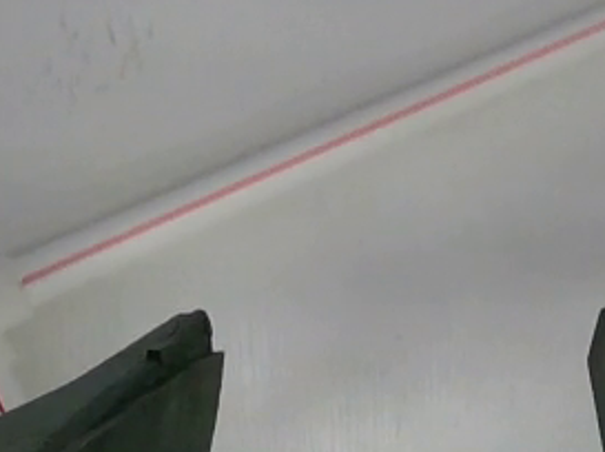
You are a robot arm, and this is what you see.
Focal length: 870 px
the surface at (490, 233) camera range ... 0.522 m
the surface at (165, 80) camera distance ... 0.490 m
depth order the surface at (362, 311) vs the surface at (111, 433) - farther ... the surface at (362, 311)
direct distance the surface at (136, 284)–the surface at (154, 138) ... 0.079 m
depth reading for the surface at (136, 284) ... 0.469 m
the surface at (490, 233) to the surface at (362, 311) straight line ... 0.095 m
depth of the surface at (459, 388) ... 0.503 m
